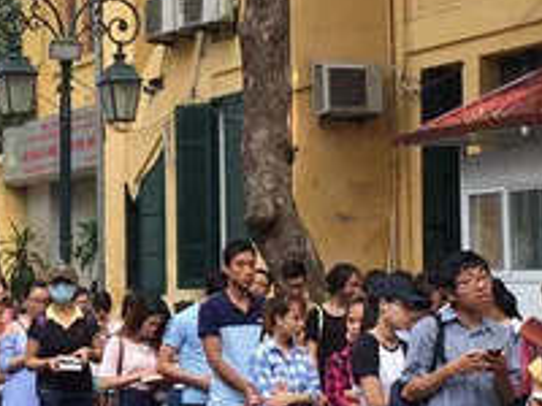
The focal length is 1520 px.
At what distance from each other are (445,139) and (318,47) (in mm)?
5389

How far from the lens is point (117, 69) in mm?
15565

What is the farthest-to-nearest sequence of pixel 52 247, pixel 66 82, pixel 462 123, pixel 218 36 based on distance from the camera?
1. pixel 52 247
2. pixel 218 36
3. pixel 66 82
4. pixel 462 123

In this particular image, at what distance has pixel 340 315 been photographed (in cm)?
970

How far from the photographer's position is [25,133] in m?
26.4

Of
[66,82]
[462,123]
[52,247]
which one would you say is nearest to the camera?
[462,123]

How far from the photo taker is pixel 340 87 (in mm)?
17637

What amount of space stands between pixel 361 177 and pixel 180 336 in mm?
8977

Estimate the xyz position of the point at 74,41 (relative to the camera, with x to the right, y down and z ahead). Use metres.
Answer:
(-2.11, -1.73, 16.28)

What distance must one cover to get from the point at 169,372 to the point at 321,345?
994 mm

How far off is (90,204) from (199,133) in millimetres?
6507

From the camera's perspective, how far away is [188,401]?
9.43m

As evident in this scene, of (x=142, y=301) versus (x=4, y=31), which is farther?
(x=4, y=31)

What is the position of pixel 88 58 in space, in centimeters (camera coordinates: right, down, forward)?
(-294, -233, 2436)

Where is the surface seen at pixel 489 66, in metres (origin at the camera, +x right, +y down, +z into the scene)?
(2.40, -1.50, 16.94)

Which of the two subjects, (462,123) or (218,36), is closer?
(462,123)

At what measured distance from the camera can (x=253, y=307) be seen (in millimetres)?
9130

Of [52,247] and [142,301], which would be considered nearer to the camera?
[142,301]

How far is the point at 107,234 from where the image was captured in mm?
23170

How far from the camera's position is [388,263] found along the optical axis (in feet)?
60.0

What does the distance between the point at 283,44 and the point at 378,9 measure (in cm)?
543

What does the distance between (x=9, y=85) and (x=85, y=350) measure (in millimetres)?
5845

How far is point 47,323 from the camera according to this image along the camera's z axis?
417 inches
